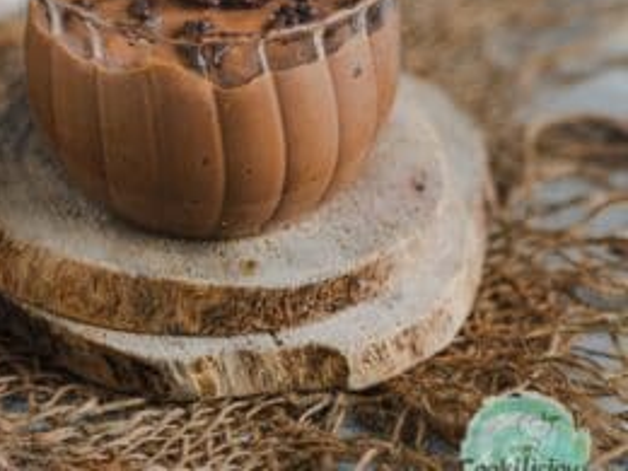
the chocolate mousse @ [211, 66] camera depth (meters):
0.607
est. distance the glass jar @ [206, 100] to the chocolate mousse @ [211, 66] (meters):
0.007
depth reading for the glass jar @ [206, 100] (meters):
0.607
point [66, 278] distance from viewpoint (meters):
0.623
